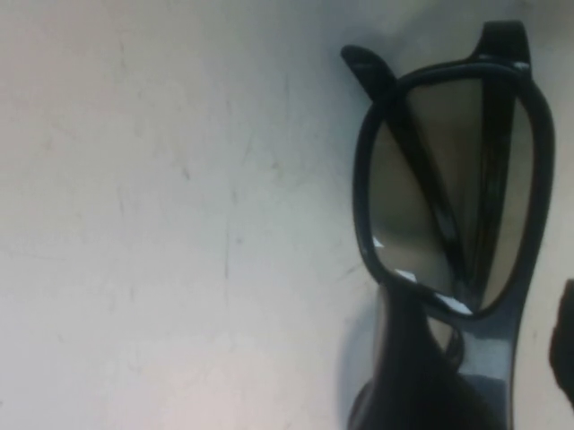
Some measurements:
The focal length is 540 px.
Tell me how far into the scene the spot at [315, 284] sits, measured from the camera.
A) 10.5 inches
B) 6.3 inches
B)
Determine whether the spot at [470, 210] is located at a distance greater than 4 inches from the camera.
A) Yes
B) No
A)
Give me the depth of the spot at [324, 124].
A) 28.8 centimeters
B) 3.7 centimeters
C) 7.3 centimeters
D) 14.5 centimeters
D)
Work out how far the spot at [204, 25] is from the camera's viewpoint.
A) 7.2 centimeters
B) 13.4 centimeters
B)
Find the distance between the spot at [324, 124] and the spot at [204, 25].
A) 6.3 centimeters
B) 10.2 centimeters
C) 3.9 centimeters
C)
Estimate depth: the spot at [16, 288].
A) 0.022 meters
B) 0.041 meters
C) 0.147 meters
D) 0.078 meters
C)
